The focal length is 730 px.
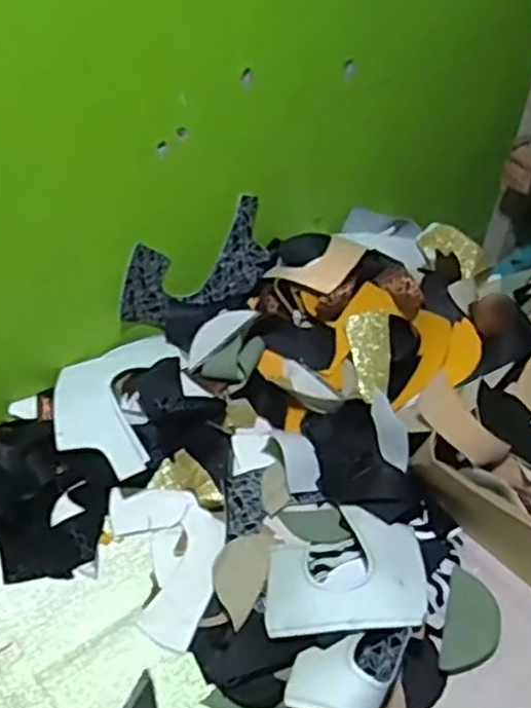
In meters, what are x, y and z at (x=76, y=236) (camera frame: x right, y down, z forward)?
(-0.200, -0.123, 0.800)

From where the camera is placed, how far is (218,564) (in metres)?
0.707

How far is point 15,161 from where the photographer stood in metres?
0.720

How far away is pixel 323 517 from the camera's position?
0.774m

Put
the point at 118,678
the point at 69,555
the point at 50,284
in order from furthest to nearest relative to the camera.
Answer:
the point at 50,284 > the point at 69,555 > the point at 118,678

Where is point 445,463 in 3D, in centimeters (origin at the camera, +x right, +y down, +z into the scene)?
(17.6, 10.8, 70.4)

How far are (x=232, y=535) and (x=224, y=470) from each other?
0.302 ft

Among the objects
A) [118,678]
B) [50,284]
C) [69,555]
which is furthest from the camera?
[50,284]

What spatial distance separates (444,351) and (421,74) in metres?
0.369

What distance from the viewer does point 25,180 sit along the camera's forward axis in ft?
2.419

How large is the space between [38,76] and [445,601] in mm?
617

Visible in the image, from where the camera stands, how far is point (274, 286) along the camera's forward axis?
912 mm

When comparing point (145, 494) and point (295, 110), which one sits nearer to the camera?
point (145, 494)

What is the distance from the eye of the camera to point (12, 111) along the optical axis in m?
0.681

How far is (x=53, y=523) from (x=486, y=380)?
47.0 centimetres

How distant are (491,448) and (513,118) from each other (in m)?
0.631

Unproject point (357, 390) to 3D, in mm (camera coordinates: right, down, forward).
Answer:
(107, 43, 841)

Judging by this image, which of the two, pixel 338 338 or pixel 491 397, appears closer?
pixel 491 397

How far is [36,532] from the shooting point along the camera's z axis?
73.1 centimetres

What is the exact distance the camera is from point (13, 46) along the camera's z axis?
63.2cm

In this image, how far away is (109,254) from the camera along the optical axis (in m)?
0.830

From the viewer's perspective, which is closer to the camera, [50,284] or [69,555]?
[69,555]

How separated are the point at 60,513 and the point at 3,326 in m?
0.214
